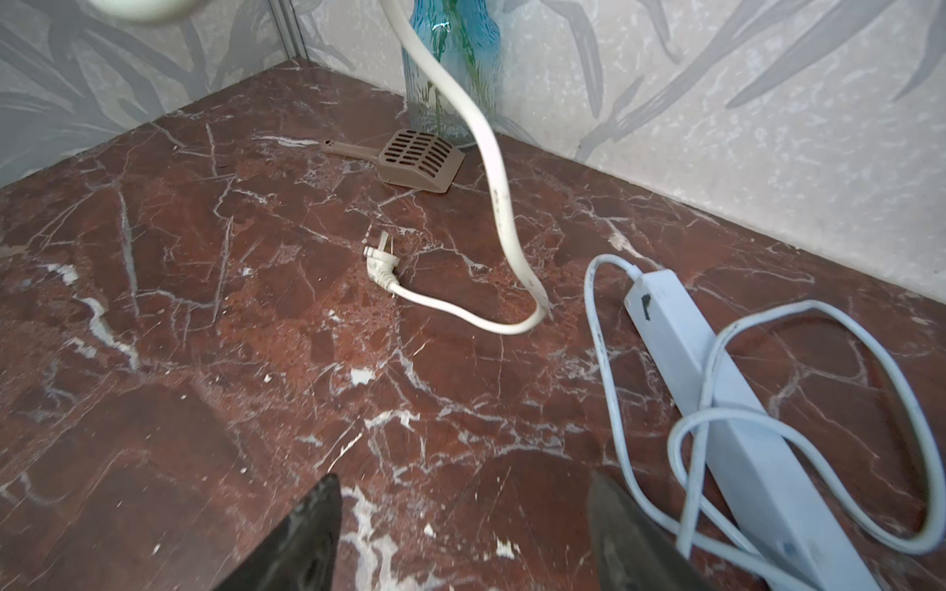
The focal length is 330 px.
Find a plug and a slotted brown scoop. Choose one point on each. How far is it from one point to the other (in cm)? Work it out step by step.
Plug: at (382, 261), depth ≈ 32.8 cm
Slotted brown scoop: at (419, 161), depth ≈ 40.6 cm
Gap across the image ≈ 12.5 cm
Depth gap = 40.6 - 32.8 = 7.8 cm
Total distance = √(gap across the image² + depth gap²) = √(12.5² + 7.8²) = 14.7 cm
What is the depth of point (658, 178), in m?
0.431
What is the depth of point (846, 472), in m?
0.237
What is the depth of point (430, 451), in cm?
24.6
